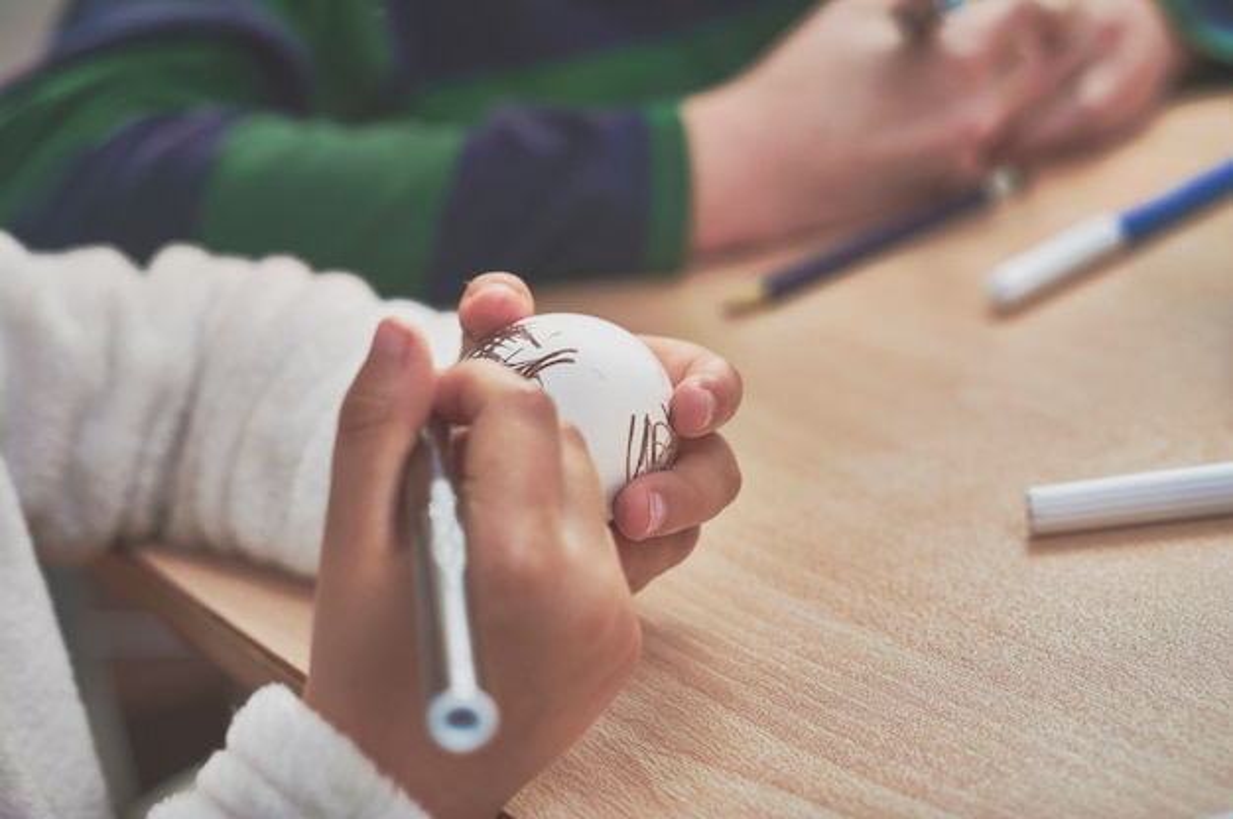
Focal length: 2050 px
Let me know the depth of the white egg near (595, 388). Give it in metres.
0.470 metres
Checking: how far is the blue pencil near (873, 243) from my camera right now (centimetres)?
72.4 centimetres
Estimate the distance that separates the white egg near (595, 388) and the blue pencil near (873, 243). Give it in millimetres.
277 millimetres
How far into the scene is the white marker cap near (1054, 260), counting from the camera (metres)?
0.682 metres
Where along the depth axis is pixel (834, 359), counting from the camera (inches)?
25.3 inches
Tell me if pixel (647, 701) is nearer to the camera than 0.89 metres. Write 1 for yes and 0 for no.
1
